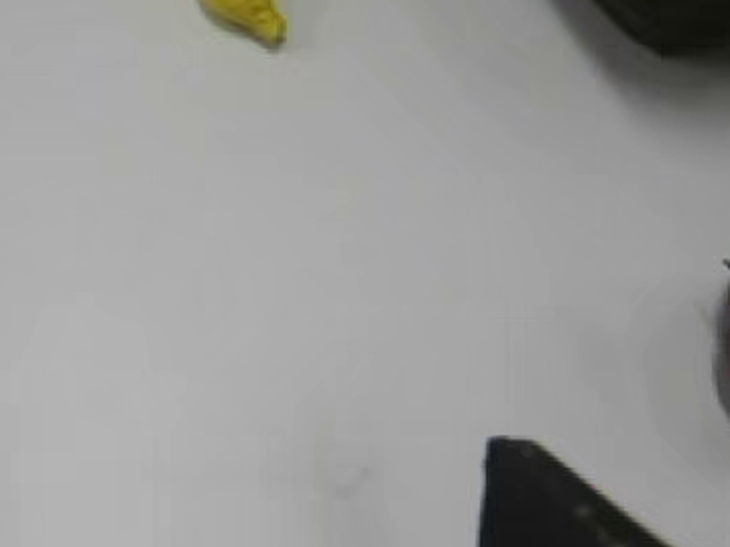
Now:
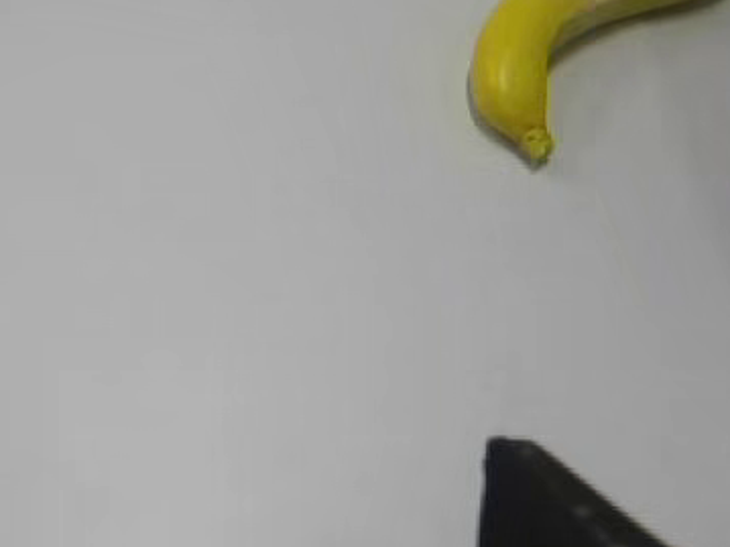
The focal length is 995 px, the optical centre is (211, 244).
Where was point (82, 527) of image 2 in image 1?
out of view
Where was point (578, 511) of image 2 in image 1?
on the gripper
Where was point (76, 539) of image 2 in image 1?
out of view
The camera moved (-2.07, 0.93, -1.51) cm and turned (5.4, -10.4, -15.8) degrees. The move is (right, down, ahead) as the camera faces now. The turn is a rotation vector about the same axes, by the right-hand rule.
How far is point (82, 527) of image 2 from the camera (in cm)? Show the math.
Match in image 1: out of view, so can't triangulate
Depth ≈ 31.8 cm
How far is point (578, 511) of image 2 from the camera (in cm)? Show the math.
Match in image 1: it moves with the camera, so can't triangulate
Depth ≈ 9.7 cm
